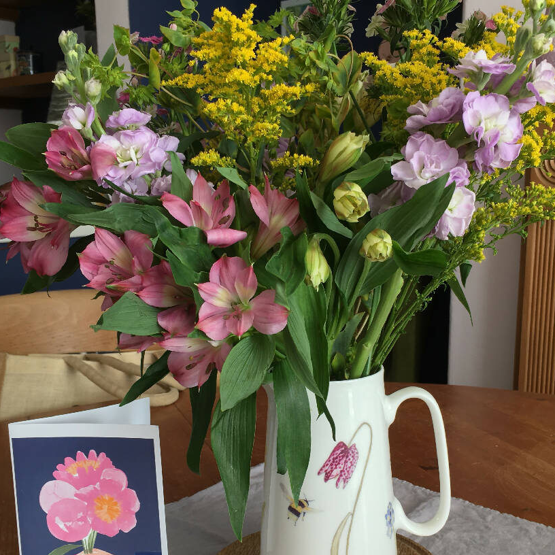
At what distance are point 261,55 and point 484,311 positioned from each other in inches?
84.8

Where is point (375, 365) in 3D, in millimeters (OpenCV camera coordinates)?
(82, 74, 606)

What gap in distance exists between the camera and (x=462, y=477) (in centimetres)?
86

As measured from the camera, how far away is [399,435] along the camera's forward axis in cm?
99

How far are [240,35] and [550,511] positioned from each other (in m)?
0.60

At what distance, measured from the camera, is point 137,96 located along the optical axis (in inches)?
22.9

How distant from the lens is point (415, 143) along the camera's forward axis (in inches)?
18.6

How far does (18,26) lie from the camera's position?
169 inches

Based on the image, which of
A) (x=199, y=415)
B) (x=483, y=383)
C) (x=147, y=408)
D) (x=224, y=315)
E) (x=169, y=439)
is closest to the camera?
(x=224, y=315)

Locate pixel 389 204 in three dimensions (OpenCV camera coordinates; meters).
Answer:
(0.08, -0.05, 0.51)

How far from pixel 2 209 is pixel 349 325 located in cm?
27

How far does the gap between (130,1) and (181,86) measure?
287 cm

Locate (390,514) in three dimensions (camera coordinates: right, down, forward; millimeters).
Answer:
(95, 200, 605)

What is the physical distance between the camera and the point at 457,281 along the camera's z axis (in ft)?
2.19

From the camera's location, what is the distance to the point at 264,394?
118 cm

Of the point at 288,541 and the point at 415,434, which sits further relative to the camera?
the point at 415,434

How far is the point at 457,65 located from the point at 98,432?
15.2 inches

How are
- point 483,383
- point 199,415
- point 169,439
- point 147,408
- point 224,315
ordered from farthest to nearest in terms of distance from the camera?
point 483,383, point 169,439, point 147,408, point 199,415, point 224,315

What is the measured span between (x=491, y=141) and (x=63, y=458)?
405 millimetres

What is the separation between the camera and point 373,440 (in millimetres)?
581

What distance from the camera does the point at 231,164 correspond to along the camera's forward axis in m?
0.51

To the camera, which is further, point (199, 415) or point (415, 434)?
point (415, 434)

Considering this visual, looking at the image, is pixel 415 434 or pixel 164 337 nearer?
pixel 164 337
